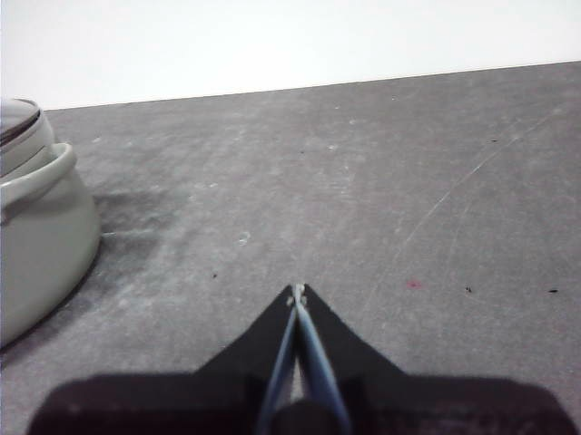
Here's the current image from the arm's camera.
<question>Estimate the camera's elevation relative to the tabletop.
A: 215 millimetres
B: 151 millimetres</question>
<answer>A: 215 millimetres</answer>
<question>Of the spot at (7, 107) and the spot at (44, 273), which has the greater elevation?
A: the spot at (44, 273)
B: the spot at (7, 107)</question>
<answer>B: the spot at (7, 107)</answer>
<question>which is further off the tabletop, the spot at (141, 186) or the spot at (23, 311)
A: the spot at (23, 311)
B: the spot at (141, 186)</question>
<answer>A: the spot at (23, 311)</answer>
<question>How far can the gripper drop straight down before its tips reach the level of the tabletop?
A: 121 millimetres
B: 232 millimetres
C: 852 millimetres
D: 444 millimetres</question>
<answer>A: 121 millimetres</answer>
